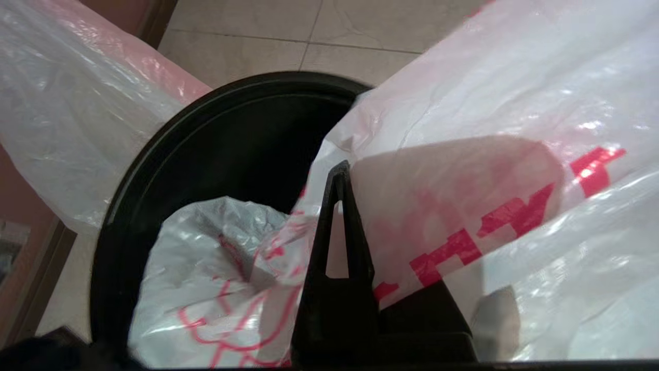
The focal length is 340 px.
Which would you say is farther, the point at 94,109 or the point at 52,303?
the point at 52,303

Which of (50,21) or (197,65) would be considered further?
(197,65)

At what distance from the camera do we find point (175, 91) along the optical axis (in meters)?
0.269

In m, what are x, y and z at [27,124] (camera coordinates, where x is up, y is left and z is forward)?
(0.058, 0.289, 0.318)

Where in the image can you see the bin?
(153,155)

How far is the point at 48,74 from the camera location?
0.280 metres

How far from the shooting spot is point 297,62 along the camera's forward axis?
1.836 feet

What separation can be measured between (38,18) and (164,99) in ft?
0.331

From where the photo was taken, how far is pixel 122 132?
31.0 cm

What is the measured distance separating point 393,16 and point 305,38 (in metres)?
0.152

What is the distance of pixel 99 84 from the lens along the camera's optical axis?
27.6cm

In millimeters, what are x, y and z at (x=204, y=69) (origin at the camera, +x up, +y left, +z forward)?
(201, 219, 583)

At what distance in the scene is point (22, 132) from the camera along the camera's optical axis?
0.325 metres

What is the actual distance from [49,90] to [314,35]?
1.292 ft

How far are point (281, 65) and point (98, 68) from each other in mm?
333

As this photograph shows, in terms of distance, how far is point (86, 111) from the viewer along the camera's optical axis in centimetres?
29.9

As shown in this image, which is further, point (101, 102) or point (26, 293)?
point (26, 293)

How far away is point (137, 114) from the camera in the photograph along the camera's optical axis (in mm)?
288
